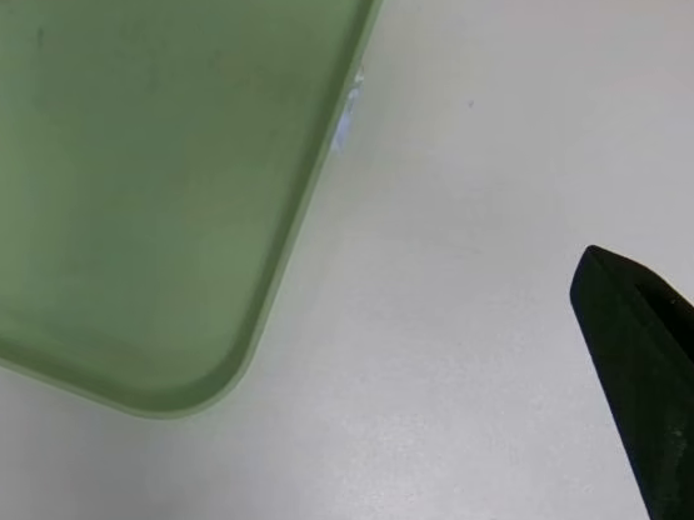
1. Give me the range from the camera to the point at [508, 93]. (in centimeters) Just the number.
29.9
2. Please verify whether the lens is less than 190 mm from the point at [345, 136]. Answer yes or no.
no
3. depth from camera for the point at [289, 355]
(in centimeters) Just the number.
29.3
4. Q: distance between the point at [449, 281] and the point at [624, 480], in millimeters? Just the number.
94
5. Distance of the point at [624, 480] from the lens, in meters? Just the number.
0.306
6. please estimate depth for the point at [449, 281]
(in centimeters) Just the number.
29.8
